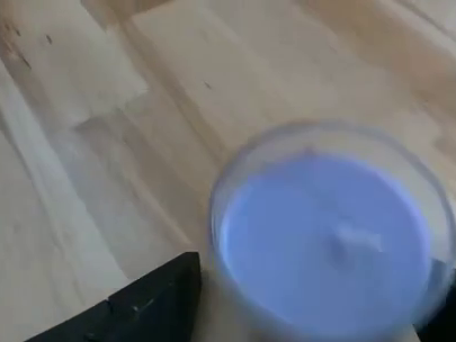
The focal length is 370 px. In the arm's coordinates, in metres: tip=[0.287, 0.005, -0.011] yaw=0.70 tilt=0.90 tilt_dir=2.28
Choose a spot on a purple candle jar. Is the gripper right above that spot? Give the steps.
Purple candle jar: at (334, 225)
Spot straight below the gripper: (305, 266)
Error right in the image ≈ 0.004 m
Error up in the image ≈ -0.002 m
Image right, in the arm's axes = (cos(yaw), sin(yaw)) = (cos(0.70), sin(0.70)) = (0.765, 0.644)
Image up, in the arm's axes = (-sin(yaw), cos(yaw)) = (-0.644, 0.765)
Move = error right · image right + error up · image up = 0.004 · (0.765, 0.644) + (-0.002) · (-0.644, 0.765) = (0.004, 0.001) m
Target = tip + move = (0.287, 0.005) + (0.004, 0.001) = (0.291, 0.006) m
Length of the move = √(0.004² + 0.001²) = 0.004 m
Lined up (within 0.02 m)? 0.004 < 0.02, so yes
